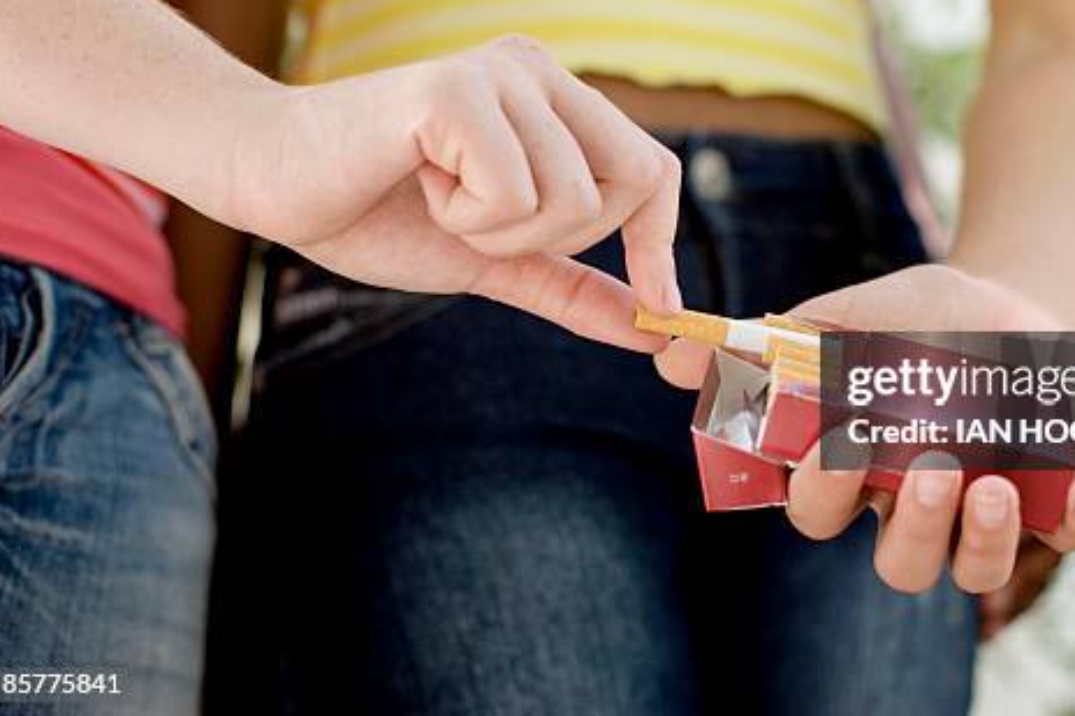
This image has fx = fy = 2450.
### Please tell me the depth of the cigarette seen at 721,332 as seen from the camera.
Roughly 638 mm from the viewpoint.

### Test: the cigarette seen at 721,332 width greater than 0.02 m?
no

